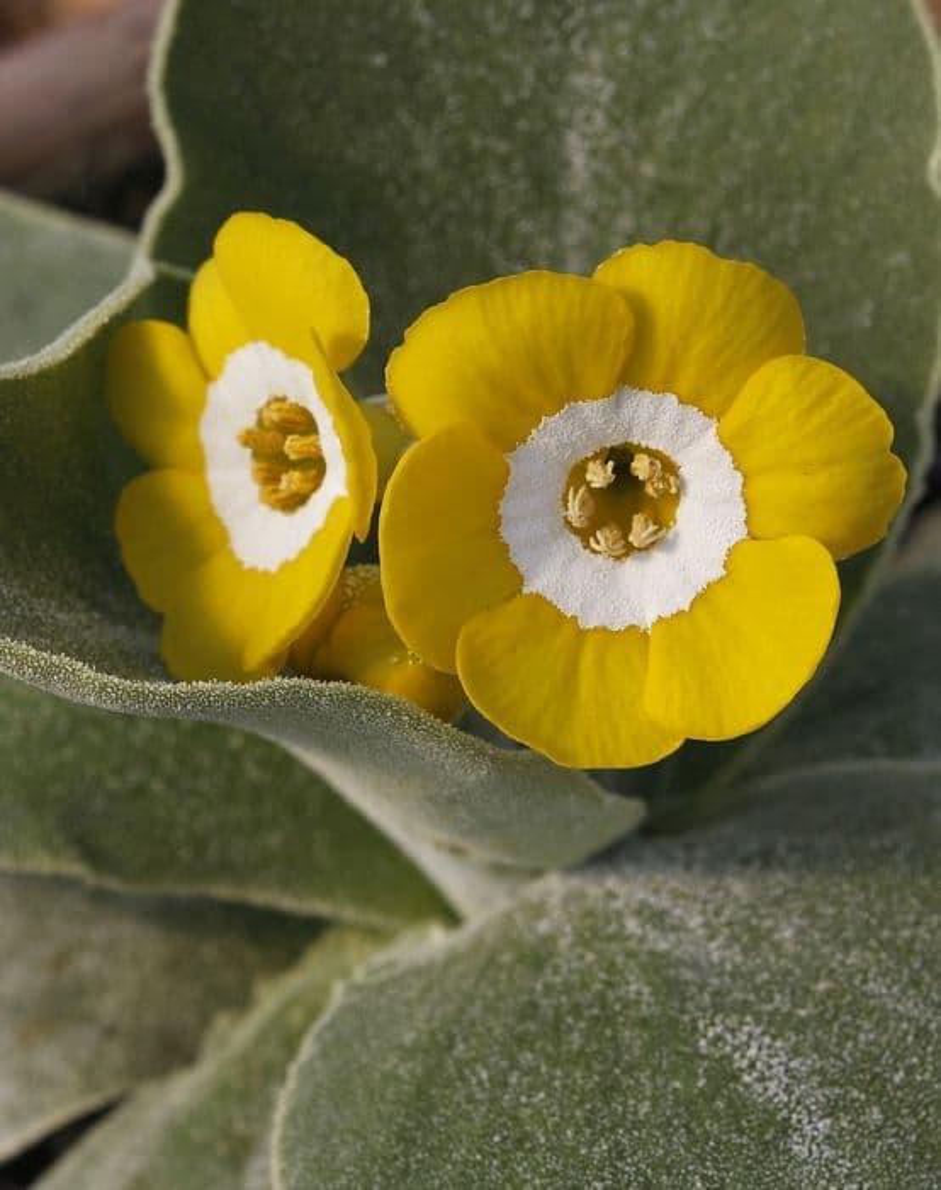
Question: For this image, determine the depth of the yellow petal near (444, 541).
Answer: Around 11.9 centimeters.

Question: Which one is closer up, the yellow flower near (625, 498) or the spot at pixel (182, 145)?
Answer: The yellow flower near (625, 498).

Question: Looking at this photo, what's the depth of the flower center disc near (622, 498)?
Answer: Around 12.8 centimeters.

Question: is the spot at pixel (136, 379) further away than 30 centimeters from cam
Yes or no?
Answer: No.

